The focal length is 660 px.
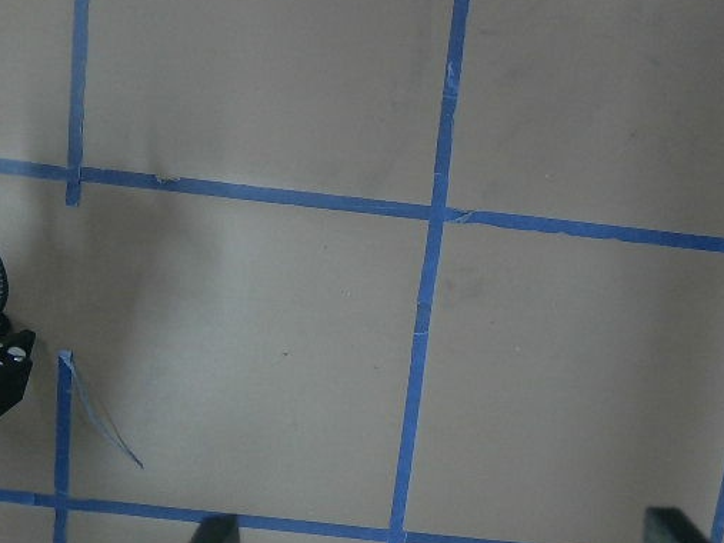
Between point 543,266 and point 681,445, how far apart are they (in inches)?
6.62

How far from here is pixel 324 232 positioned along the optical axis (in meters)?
0.455

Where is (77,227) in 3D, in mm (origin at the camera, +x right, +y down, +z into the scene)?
(-193, -29, 460)

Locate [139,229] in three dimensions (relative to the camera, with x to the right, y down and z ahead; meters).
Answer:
(-0.151, -0.029, 0.459)

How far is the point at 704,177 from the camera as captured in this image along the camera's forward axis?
0.441 meters

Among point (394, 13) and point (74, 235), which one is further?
point (74, 235)

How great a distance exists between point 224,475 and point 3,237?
0.225 metres

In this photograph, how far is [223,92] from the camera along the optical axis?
1.456ft

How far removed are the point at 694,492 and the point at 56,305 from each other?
477 mm

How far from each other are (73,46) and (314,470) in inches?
13.04

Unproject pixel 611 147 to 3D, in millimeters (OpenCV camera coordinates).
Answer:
(167, -83, 440)

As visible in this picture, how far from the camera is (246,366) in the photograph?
0.471 m

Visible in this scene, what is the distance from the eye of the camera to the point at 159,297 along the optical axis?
466 millimetres

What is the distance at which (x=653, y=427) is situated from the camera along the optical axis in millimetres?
468

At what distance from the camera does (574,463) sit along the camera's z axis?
474mm

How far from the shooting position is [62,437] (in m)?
0.483

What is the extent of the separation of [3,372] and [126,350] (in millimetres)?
87

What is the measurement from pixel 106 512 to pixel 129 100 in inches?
11.59

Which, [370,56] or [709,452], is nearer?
[370,56]

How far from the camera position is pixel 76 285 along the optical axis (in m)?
0.467
